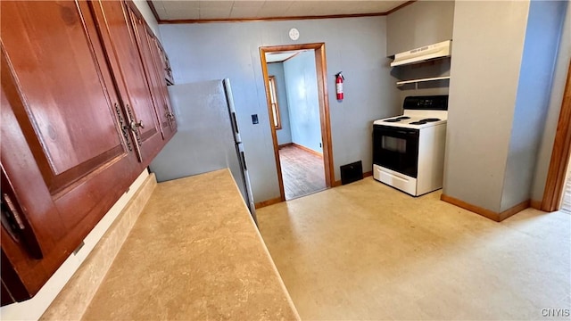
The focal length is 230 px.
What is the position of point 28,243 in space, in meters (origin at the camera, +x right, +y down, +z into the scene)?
(-0.35, 0.11, 0.31)

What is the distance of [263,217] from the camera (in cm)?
291

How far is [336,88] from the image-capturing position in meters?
3.17

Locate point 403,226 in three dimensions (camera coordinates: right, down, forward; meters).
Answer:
(1.21, 0.68, 2.35)

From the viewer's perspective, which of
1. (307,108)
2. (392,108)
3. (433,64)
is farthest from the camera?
(307,108)

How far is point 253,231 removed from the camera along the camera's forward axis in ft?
3.43

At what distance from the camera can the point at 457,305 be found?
1491mm

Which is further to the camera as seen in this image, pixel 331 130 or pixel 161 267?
pixel 331 130

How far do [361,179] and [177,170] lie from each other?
2.70 metres

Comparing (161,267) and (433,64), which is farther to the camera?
(433,64)

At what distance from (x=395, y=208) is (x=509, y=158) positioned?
3.71ft

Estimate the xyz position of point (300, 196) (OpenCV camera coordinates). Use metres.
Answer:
(0.22, 0.53, 3.39)

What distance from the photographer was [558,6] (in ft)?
6.21

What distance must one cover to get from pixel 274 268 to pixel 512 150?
2.48 metres

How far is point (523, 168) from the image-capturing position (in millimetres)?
2219

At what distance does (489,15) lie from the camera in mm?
1938

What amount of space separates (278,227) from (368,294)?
1207 millimetres

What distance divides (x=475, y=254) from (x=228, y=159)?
87.6 inches

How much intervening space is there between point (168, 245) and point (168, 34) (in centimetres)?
237

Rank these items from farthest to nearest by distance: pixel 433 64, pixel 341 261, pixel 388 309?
pixel 433 64
pixel 341 261
pixel 388 309

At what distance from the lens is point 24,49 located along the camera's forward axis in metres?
0.37

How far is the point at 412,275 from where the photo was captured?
5.77 feet

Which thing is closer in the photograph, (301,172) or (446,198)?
(446,198)
